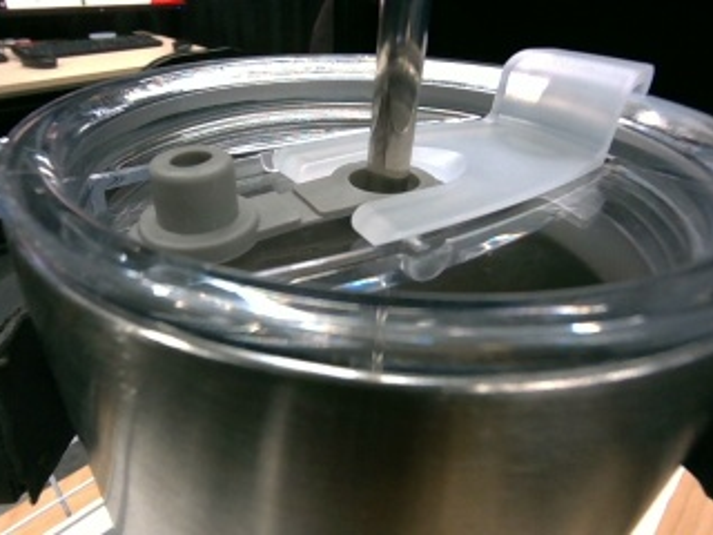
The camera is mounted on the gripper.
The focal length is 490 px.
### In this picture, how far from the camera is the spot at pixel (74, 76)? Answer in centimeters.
approx. 126.5 cm

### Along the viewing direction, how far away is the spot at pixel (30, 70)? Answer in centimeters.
approx. 127.3 cm

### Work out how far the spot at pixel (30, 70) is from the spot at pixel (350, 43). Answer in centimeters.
approx. 90.2 cm

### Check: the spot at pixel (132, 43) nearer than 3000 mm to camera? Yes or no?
yes

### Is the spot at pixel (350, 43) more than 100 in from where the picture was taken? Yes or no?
no

